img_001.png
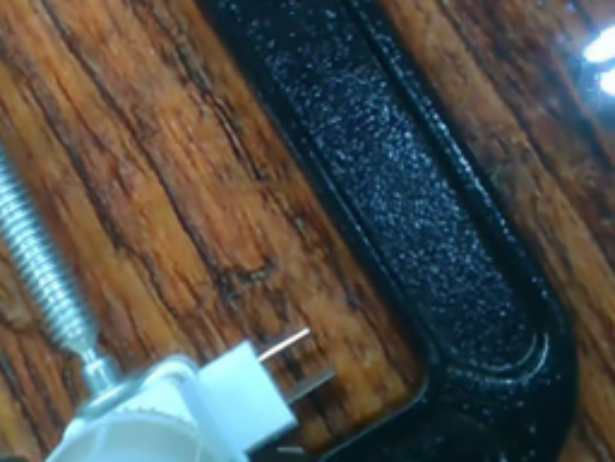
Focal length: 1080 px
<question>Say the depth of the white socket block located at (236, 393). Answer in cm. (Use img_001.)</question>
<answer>32.1 cm.</answer>
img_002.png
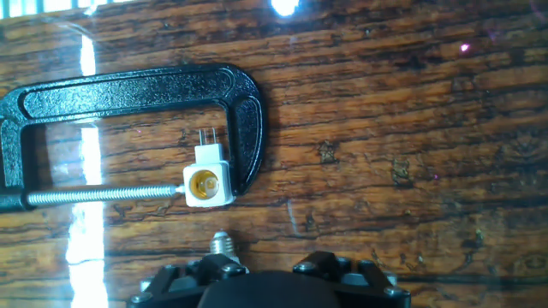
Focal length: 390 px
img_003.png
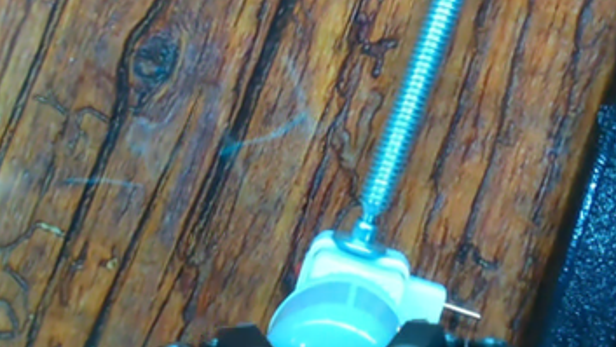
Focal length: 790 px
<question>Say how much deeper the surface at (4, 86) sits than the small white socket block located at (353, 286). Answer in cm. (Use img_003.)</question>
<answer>7.6 cm.</answer>
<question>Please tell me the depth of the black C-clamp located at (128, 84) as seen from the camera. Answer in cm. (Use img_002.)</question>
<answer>40.7 cm.</answer>
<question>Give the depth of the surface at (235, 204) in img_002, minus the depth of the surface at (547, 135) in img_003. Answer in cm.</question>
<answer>6.7 cm.</answer>
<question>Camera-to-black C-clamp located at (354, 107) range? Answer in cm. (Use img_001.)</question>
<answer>32.6 cm.</answer>
